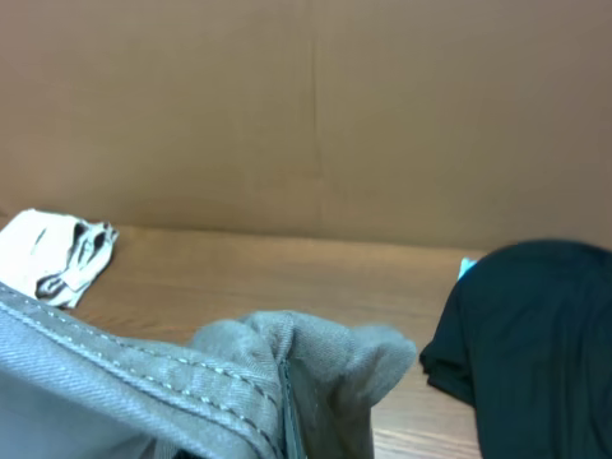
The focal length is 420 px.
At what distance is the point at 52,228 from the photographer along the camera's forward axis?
86.3 cm

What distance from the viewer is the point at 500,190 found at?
0.773 metres

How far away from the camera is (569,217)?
0.794 metres

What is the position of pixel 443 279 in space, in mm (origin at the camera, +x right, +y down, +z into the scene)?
(255, 95, 803)

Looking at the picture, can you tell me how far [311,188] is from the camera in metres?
0.824

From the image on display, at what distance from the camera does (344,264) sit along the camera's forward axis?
84.3cm

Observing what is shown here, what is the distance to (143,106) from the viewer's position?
732mm

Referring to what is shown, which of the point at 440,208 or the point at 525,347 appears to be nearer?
the point at 525,347

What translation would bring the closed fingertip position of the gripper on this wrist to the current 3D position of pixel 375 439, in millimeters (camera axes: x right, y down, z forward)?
(107, 267, 508)

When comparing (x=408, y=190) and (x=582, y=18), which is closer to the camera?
(x=582, y=18)

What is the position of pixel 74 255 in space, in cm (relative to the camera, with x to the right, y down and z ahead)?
(-49.6, 5.6, 84.4)

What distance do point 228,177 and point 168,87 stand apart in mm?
210

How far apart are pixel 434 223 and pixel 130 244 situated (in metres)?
0.657

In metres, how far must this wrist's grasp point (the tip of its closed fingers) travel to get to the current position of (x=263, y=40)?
0.626

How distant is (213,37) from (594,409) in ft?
2.480

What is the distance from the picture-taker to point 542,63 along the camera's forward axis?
2.001ft

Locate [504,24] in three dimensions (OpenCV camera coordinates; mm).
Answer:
(266, -277, 580)

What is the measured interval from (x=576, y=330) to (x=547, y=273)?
4.52 inches

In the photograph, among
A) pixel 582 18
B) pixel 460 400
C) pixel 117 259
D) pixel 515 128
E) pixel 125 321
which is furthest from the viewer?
pixel 117 259

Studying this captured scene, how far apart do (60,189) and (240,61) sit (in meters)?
0.563

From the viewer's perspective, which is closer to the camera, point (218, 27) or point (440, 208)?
point (218, 27)

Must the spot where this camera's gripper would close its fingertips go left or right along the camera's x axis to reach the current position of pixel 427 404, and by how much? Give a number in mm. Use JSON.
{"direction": "right", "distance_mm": 189}

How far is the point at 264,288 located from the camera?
0.807 m

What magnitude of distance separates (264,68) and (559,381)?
0.636 meters

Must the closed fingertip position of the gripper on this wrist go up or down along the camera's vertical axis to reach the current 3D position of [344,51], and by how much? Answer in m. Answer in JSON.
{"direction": "up", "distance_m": 0.302}

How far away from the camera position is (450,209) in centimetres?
81.7

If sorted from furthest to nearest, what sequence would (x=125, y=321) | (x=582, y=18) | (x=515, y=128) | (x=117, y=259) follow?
(x=117, y=259)
(x=125, y=321)
(x=515, y=128)
(x=582, y=18)
